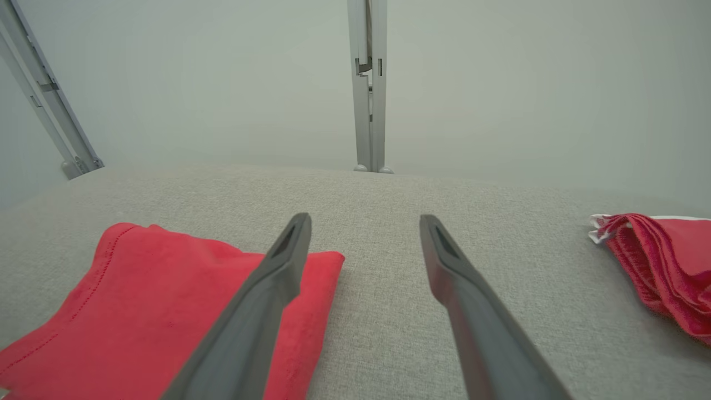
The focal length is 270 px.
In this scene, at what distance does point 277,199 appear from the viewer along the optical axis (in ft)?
1.198

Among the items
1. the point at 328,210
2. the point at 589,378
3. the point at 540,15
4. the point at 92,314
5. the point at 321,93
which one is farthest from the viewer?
the point at 321,93

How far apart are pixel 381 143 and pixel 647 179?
62.2cm

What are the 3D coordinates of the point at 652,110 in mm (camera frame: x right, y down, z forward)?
(610, -186, 534)

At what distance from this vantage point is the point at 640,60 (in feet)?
1.633

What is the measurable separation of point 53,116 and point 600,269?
1.396 m

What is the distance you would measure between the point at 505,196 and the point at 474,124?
1.094 ft

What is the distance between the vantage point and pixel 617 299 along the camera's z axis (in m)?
0.216

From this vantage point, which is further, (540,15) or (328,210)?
(540,15)

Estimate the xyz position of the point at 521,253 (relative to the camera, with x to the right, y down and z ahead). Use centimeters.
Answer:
(15.9, 5.2, 26.3)

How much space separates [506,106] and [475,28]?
0.178 metres

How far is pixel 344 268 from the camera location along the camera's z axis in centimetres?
25.4

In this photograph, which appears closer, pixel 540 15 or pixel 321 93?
pixel 540 15

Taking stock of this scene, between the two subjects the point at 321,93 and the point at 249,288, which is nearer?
the point at 249,288

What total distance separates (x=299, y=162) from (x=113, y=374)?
0.656 metres

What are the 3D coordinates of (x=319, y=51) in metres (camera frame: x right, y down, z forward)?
(-0.086, -0.340, 0.623)

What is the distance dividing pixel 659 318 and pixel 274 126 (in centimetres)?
77.2

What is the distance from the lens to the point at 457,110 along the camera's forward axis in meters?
0.623

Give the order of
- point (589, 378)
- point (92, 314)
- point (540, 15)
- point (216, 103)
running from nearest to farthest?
point (589, 378)
point (92, 314)
point (540, 15)
point (216, 103)

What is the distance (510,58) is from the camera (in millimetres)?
549

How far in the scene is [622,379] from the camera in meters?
0.168

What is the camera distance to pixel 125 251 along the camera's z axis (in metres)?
0.223

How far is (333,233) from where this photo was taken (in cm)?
29.5
